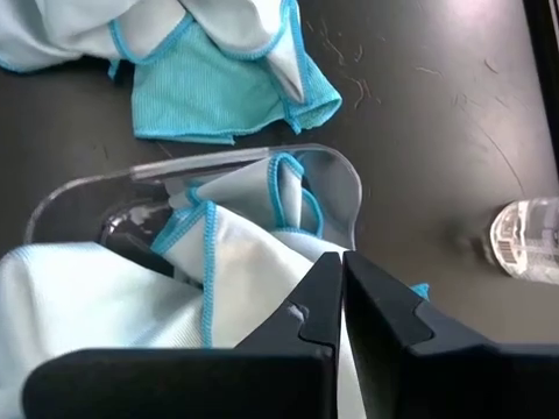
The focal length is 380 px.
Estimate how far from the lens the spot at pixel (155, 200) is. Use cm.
28.8 cm, roughly.
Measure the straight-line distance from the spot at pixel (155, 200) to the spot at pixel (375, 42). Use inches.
9.6 in
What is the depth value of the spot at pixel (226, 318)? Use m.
It's roughly 0.205 m from the lens.
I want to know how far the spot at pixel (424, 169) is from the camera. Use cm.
It's roughly 35.8 cm from the lens.
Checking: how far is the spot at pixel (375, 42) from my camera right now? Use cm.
Roughly 34.7 cm.
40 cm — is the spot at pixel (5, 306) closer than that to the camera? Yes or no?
yes
